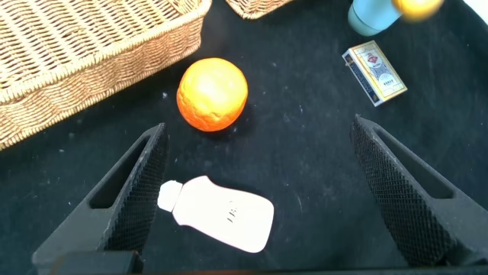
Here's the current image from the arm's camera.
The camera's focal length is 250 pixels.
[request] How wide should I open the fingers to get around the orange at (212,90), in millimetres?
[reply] About 65 millimetres
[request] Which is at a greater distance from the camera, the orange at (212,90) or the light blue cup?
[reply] The light blue cup
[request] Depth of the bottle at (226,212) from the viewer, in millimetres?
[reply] About 233 millimetres
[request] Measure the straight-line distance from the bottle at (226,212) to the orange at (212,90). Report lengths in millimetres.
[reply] About 115 millimetres
